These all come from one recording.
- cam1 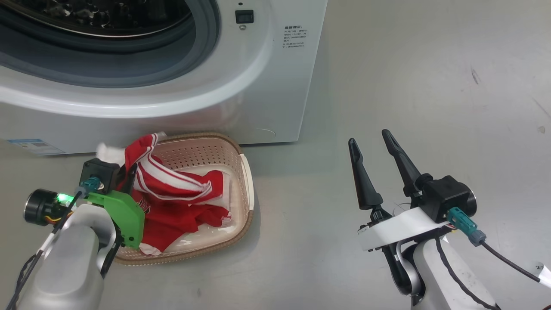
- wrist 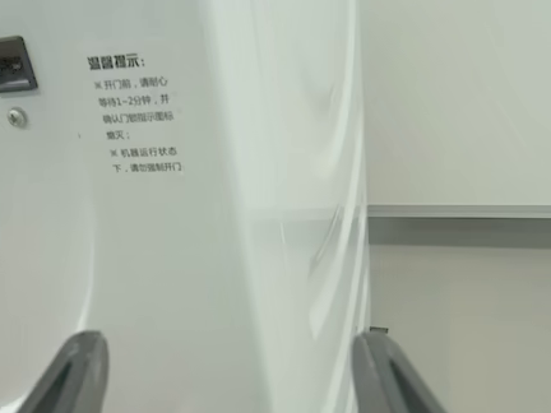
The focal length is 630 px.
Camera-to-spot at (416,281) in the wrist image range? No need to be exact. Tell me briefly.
About 831 millimetres.

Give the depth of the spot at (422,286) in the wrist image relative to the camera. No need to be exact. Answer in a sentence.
It's 819 millimetres away.

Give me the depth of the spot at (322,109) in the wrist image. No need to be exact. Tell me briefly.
Maybe 400 millimetres.

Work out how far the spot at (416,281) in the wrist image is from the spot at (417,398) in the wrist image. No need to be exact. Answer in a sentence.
They're about 754 millimetres apart.

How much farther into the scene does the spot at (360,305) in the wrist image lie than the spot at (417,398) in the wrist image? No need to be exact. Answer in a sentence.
The gap is 548 millimetres.

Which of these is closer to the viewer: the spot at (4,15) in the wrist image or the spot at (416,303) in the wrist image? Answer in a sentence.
The spot at (4,15) in the wrist image is closest.

